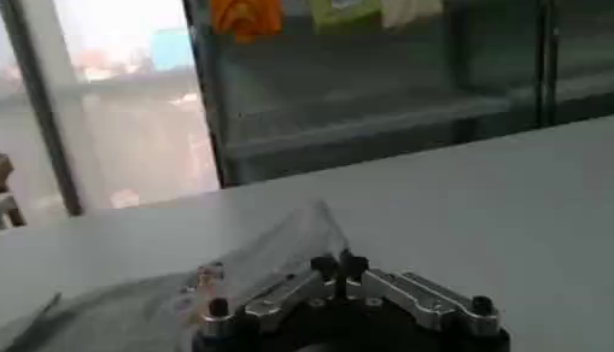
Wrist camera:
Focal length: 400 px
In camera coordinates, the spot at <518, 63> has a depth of 5.1 ft.
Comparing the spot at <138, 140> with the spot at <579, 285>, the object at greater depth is the spot at <138, 140>.
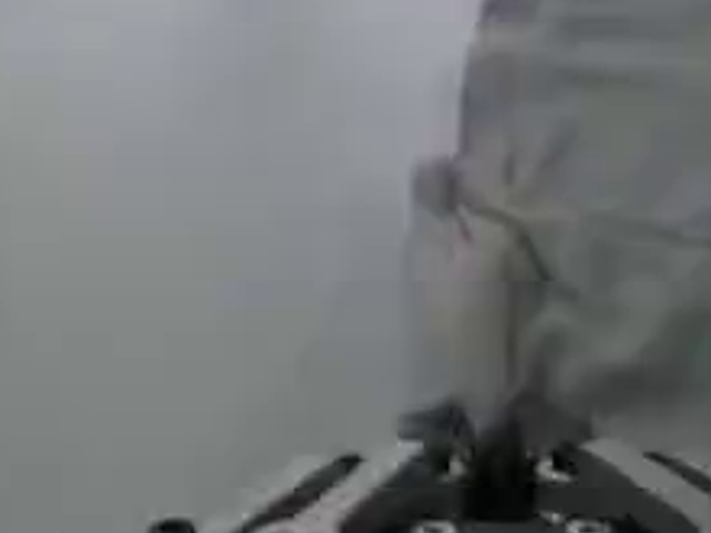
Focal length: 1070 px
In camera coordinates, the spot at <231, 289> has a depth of 1.0 ft.
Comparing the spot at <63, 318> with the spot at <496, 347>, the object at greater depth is the spot at <63, 318>.
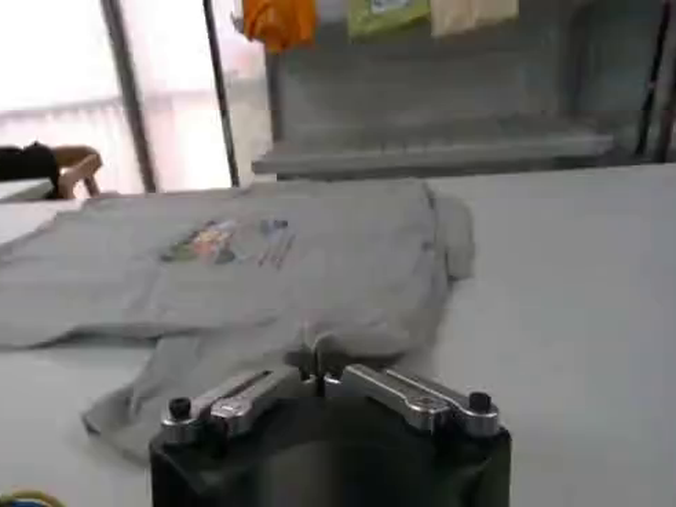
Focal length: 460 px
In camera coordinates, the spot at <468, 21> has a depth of 3.5 ft.
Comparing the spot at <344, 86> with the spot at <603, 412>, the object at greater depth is the spot at <344, 86>.
